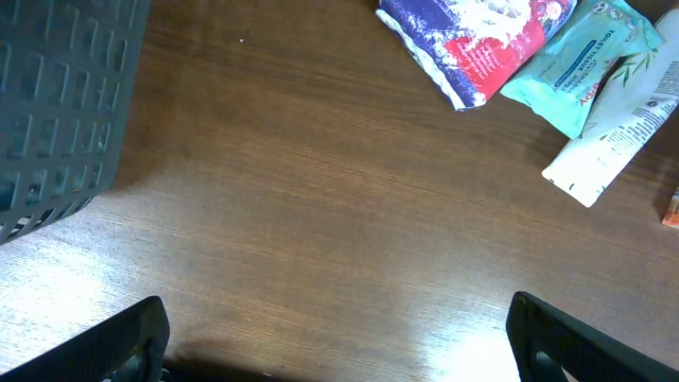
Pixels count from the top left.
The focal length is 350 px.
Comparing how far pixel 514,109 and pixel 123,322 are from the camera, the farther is pixel 514,109.
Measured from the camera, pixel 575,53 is 0.31 m away.
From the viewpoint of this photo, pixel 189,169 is 0.35 m away.
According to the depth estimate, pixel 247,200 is 0.36 m from the camera.
